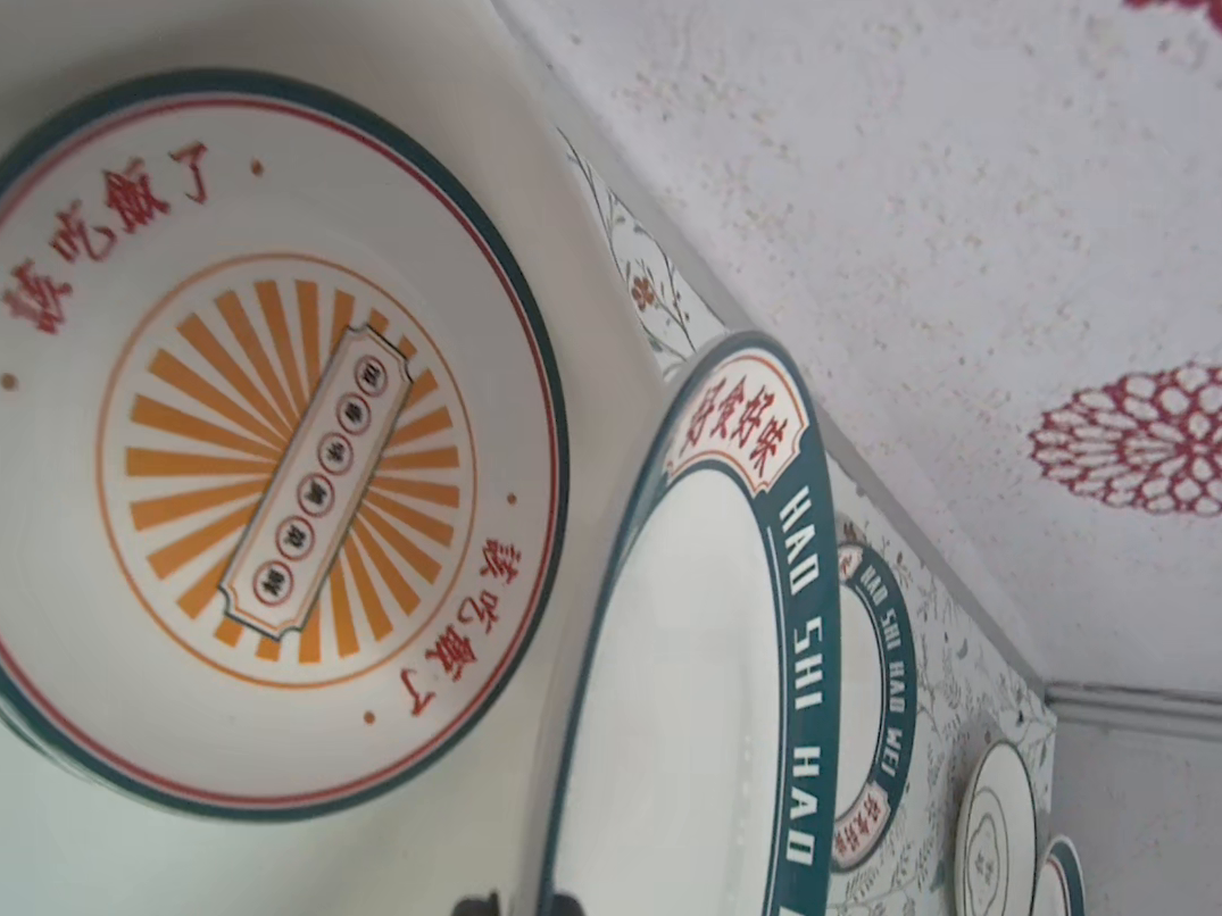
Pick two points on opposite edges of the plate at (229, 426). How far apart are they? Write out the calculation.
Physical size ≈ 17.3 cm
Edge pixels: (166, 806), (302, 83)
Size in pixels = √((302 - 166)² + (806 - 83)²) = 736 px
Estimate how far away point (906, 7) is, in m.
0.291
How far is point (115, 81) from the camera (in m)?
0.170
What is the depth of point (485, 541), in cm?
24.9
